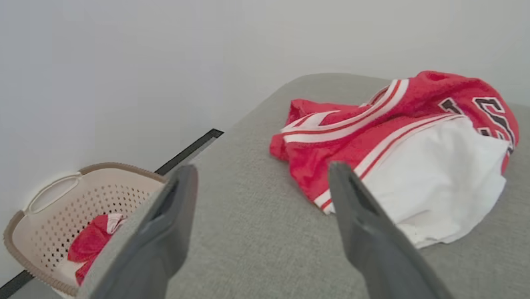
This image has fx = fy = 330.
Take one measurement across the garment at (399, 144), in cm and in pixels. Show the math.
Actual size ≈ 23.8 cm
Edge pixels: (290, 104), (504, 184)
Size in the image = √((504 − 290)² + (184 − 104)²) = 228 px
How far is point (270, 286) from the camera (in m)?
0.230
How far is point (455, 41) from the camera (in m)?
0.577
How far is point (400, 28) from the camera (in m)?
0.622
